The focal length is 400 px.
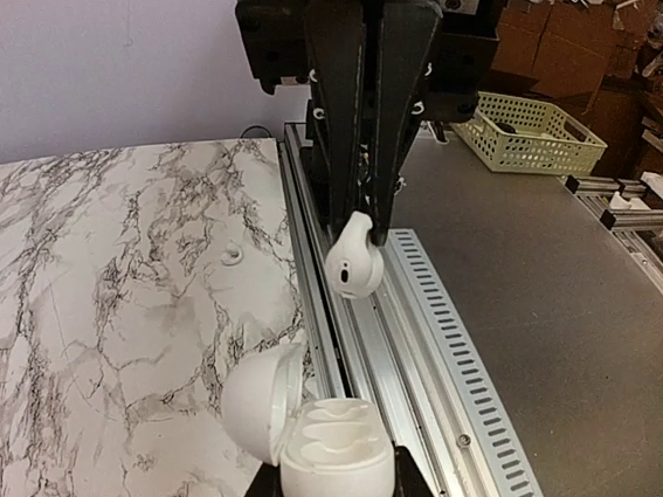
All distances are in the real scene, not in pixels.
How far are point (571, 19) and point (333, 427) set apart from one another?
8.309 ft

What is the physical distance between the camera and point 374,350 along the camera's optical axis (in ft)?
1.157

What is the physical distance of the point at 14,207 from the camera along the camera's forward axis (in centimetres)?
47.3

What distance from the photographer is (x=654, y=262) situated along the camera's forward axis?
0.509 meters

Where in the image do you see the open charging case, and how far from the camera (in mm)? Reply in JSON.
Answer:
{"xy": [335, 451], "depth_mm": 69}

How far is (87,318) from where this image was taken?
13.59 inches

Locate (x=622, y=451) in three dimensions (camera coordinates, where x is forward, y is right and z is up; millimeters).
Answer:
(272, 280, -193)

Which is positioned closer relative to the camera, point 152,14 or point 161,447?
point 161,447

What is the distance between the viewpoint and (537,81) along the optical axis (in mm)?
1947

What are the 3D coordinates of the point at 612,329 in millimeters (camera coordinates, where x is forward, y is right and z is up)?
(393, 344, -96)

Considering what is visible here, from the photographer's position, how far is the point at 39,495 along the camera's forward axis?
20.8 cm

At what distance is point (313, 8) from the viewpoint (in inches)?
4.39

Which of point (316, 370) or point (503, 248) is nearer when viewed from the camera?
point (316, 370)

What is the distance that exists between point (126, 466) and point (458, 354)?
30.9cm

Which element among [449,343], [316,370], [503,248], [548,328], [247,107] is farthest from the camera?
[247,107]

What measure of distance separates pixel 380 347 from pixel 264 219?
0.742 feet

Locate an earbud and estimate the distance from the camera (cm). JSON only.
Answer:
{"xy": [354, 259], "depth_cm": 10.3}

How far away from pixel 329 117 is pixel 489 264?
40.7 cm

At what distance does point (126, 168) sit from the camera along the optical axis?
1.860 ft
